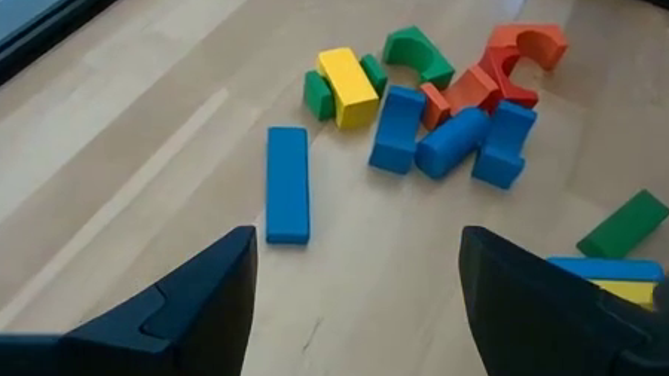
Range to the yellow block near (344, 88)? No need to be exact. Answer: 37cm
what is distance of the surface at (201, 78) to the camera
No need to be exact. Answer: 40cm
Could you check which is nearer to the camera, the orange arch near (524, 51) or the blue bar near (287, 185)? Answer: the blue bar
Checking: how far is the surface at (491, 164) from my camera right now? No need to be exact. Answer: 36cm
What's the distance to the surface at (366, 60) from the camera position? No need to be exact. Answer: 39cm
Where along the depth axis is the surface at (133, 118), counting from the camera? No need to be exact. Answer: 37cm
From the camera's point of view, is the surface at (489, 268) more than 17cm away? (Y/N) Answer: N
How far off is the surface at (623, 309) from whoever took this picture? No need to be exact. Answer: 7cm
